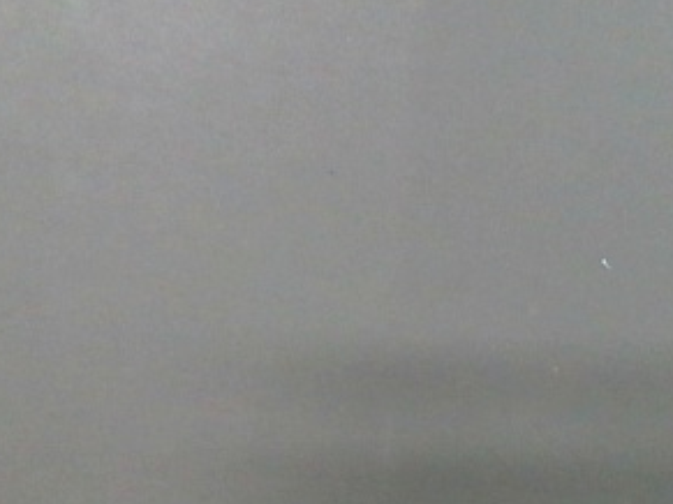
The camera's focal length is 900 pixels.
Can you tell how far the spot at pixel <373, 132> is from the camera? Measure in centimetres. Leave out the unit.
58.7
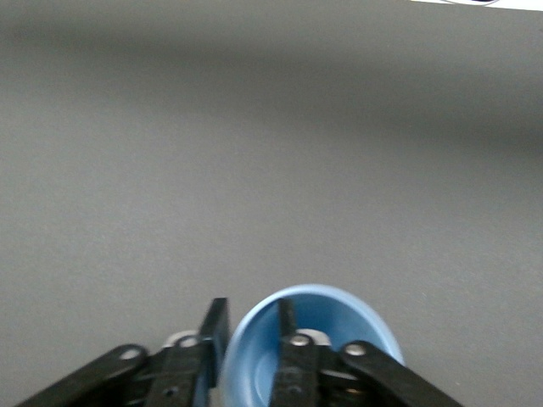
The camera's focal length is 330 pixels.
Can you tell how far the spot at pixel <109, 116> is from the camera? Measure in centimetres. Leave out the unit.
32.8
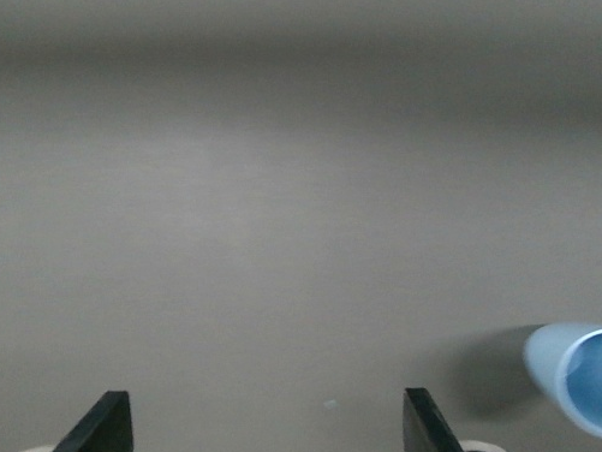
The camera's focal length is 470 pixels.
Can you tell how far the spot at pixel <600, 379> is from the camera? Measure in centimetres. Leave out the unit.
40.3
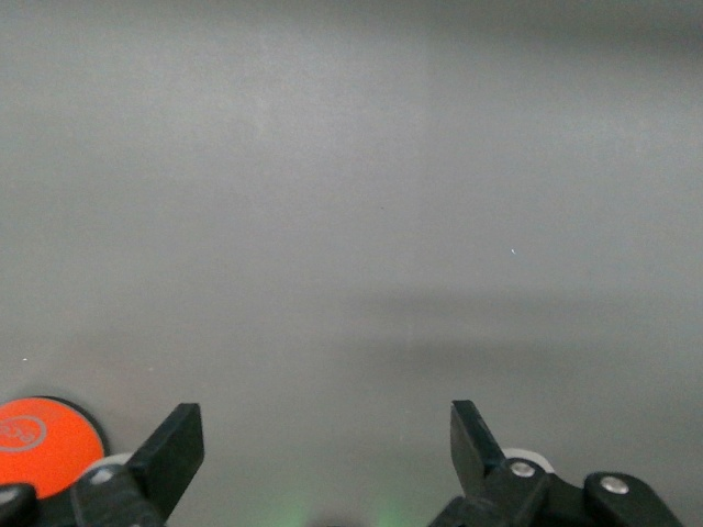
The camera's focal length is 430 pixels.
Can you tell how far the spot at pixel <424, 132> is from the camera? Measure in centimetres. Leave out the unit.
56.0
